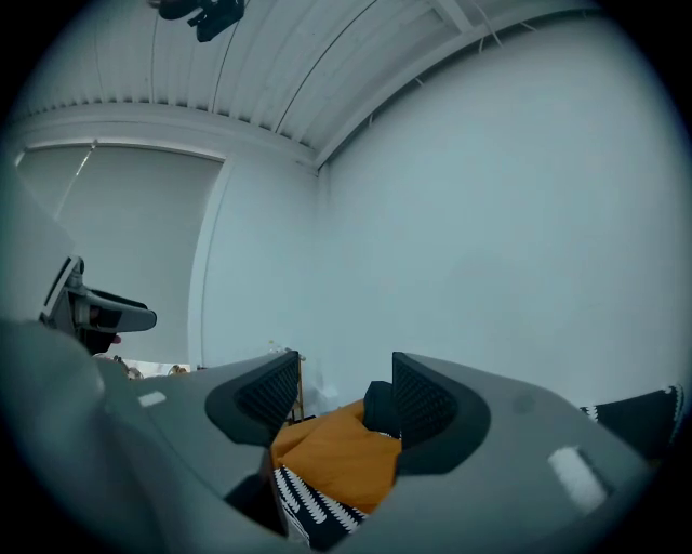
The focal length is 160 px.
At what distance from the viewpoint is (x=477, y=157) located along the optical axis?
0.561 metres

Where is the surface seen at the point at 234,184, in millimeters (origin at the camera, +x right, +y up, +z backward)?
(-949, 757, -1125)

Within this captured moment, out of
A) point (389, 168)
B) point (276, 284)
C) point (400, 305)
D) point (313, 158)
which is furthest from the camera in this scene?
point (313, 158)

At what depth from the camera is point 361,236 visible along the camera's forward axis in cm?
114.0

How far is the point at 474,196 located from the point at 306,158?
5.418 feet

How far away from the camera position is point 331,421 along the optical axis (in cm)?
61.9

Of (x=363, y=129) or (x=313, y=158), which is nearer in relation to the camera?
(x=363, y=129)

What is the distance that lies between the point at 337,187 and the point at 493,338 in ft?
5.246

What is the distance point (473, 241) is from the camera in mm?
595

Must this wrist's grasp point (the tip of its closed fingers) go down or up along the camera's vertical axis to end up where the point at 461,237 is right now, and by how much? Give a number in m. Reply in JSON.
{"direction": "up", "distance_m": 0.216}

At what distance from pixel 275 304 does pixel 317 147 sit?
5.660ft

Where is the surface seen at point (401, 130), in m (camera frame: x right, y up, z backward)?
(0.404, 1.043, -0.929)

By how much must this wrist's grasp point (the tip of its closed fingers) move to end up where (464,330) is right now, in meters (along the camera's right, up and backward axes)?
(0.507, -0.187, -0.477)

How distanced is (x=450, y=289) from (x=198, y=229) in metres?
1.802

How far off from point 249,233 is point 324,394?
1437 millimetres

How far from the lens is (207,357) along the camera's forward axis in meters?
0.840

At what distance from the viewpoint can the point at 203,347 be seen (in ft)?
2.762

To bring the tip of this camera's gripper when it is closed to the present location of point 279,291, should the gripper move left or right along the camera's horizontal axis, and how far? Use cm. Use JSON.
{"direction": "left", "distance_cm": 52.6}

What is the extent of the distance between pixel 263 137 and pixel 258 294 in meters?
1.512

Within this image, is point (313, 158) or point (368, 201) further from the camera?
point (313, 158)

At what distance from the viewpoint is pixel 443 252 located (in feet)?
2.284

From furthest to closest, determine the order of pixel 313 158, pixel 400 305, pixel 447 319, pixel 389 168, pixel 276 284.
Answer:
1. pixel 313 158
2. pixel 276 284
3. pixel 389 168
4. pixel 400 305
5. pixel 447 319

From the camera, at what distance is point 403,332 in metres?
0.809

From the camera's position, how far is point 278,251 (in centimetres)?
130.3

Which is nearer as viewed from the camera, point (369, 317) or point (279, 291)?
point (369, 317)

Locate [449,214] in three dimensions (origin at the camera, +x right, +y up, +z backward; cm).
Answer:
(49.5, 28.3, -68.5)

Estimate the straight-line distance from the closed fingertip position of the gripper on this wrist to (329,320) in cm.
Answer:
125.4
